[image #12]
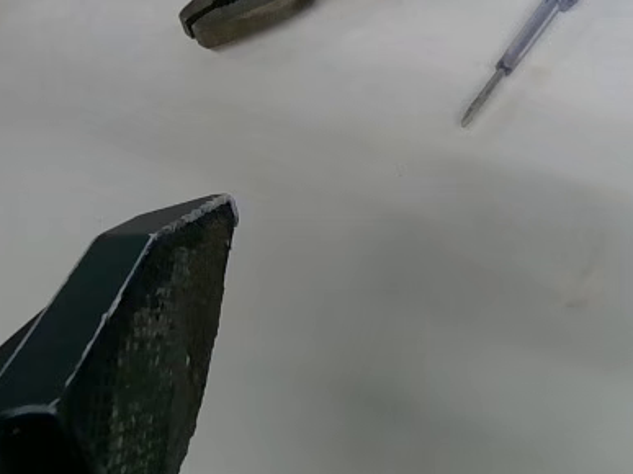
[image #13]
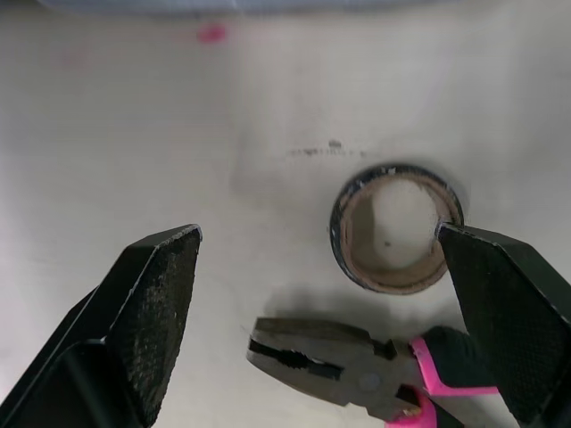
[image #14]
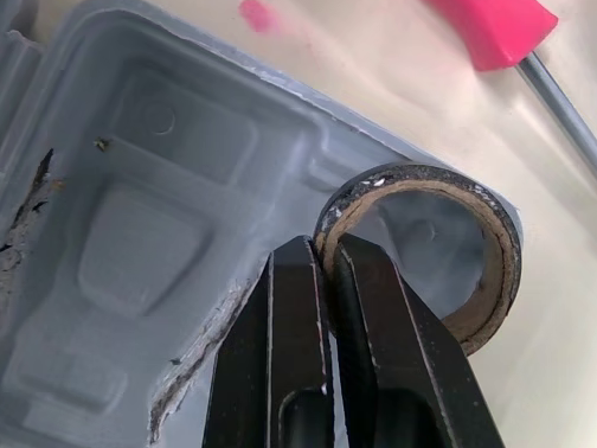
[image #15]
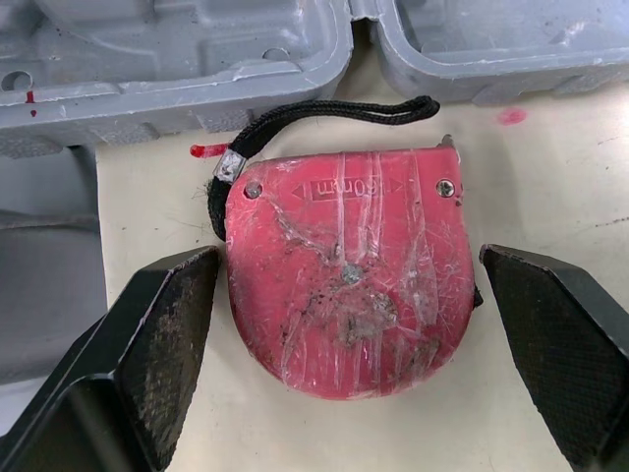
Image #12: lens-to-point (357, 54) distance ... 19.4 cm
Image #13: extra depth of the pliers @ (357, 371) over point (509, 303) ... 4.6 cm
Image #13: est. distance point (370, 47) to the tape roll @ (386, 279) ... 7.1 cm
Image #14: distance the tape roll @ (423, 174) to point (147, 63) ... 6.5 cm
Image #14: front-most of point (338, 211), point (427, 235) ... point (338, 211)
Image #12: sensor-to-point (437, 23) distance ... 19.8 cm
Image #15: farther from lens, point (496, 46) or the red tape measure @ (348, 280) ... point (496, 46)
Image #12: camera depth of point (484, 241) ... 15.7 cm
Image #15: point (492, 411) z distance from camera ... 9.3 cm
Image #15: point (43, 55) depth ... 10.0 cm
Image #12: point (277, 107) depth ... 18.7 cm
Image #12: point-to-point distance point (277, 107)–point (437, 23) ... 5.9 cm
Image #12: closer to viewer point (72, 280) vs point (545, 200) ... point (72, 280)
